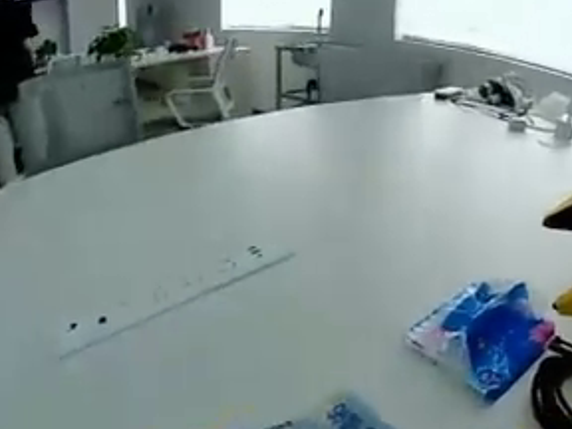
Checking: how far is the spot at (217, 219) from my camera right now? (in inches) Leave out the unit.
23.1
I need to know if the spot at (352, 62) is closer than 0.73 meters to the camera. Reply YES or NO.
NO
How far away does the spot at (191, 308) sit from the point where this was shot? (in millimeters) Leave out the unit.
413
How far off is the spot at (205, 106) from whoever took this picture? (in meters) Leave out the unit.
2.732
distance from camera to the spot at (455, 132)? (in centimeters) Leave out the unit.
103.2
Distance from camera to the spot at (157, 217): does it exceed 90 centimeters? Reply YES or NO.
NO
